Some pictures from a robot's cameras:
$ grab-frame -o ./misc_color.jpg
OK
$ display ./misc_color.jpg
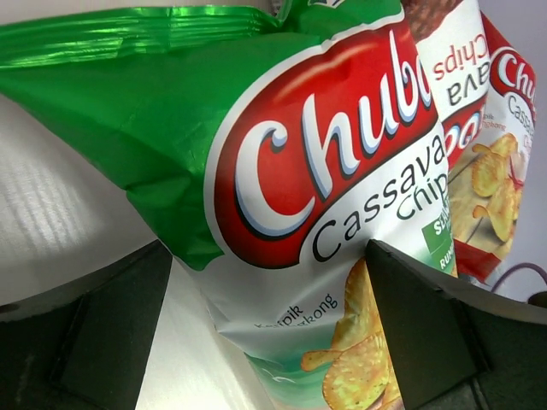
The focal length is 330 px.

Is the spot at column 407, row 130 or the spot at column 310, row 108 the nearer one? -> From the camera's viewpoint, the closer of the spot at column 407, row 130 and the spot at column 310, row 108 is the spot at column 310, row 108.
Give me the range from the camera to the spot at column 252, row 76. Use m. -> Measured from the camera, the spot at column 252, row 76 is 0.097 m away.
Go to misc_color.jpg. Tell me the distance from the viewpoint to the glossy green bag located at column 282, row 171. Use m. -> Seen from the camera, the glossy green bag located at column 282, row 171 lies at a depth of 0.103 m.
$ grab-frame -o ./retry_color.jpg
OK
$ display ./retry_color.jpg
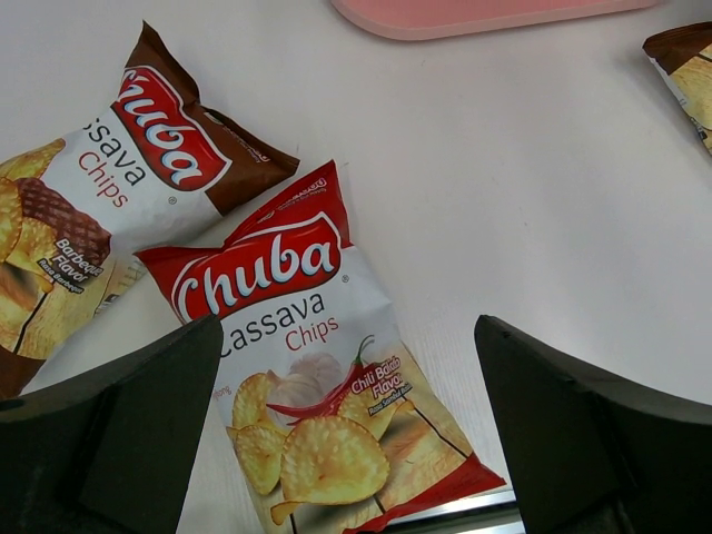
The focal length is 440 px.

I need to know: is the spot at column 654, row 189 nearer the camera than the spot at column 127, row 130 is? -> nope
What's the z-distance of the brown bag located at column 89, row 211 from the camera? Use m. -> From the look of it, the brown bag located at column 89, row 211 is 0.294 m from the camera.
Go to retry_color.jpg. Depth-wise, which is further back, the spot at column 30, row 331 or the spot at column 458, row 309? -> Of the spot at column 30, row 331 and the spot at column 458, row 309, the one with the larger depth is the spot at column 458, row 309.
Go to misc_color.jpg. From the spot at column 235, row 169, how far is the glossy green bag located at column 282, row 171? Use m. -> The 3D distance between the spot at column 235, row 169 and the glossy green bag located at column 282, row 171 comes to 0.015 m.
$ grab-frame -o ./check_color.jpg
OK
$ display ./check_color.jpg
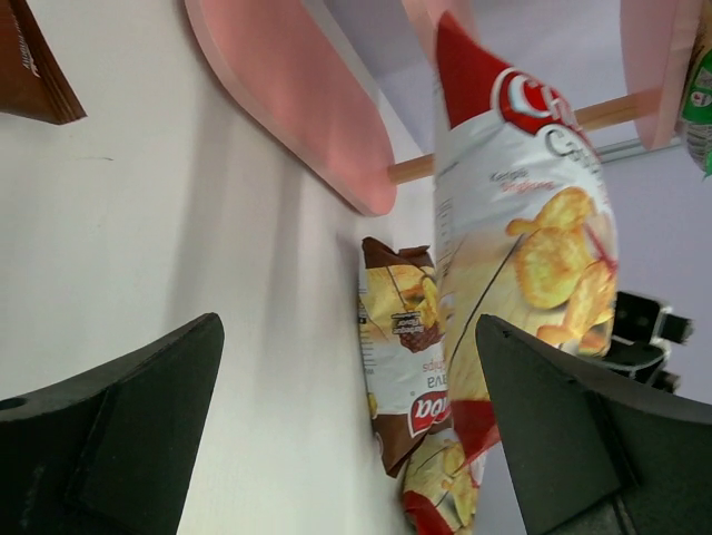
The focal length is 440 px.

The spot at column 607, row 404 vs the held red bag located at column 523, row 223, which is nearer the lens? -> Comparing how far the spot at column 607, row 404 and the held red bag located at column 523, row 223 are from the camera, the nearer is the spot at column 607, row 404.
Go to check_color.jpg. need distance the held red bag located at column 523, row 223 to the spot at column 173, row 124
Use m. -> Measured point to point, the held red bag located at column 523, row 223 and the spot at column 173, row 124 are 0.265 m apart.
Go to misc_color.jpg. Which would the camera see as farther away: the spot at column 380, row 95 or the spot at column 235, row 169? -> Out of the spot at column 380, row 95 and the spot at column 235, row 169, the one further from the camera is the spot at column 380, row 95.
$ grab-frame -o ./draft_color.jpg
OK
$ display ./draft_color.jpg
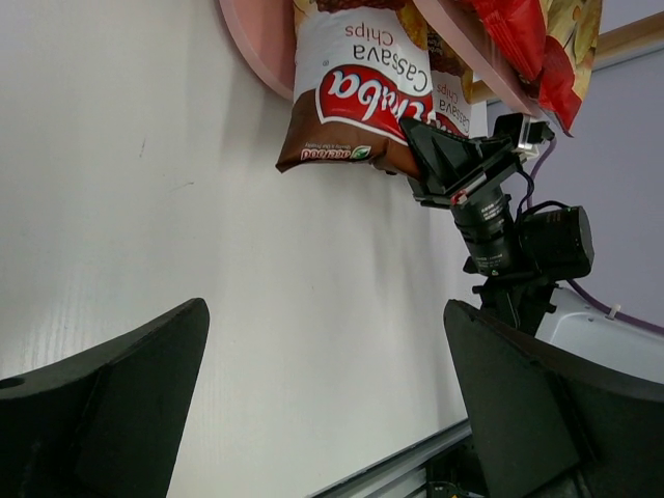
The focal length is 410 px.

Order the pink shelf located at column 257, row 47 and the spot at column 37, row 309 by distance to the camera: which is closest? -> Looking at the pink shelf located at column 257, row 47 and the spot at column 37, row 309, what sits nearer the lens is the spot at column 37, row 309.
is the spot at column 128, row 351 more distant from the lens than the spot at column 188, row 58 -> nope
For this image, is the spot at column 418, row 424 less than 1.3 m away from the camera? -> yep
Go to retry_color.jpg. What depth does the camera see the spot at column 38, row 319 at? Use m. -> The spot at column 38, row 319 has a depth from the camera of 0.301 m.
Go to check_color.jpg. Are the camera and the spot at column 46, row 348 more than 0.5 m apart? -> nope
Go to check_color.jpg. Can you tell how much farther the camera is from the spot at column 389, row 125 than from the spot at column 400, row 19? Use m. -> The difference in camera distance, the spot at column 389, row 125 minus the spot at column 400, row 19, is 0.131 m.
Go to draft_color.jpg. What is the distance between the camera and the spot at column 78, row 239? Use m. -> Looking through the camera, the spot at column 78, row 239 is about 0.275 m away.
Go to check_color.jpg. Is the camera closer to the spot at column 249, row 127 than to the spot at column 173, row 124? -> nope
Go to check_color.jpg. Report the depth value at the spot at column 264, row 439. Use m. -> From the look of it, the spot at column 264, row 439 is 0.367 m from the camera.
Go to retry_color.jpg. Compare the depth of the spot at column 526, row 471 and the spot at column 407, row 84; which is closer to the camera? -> For the spot at column 526, row 471 versus the spot at column 407, row 84, closer to the camera is the spot at column 526, row 471.
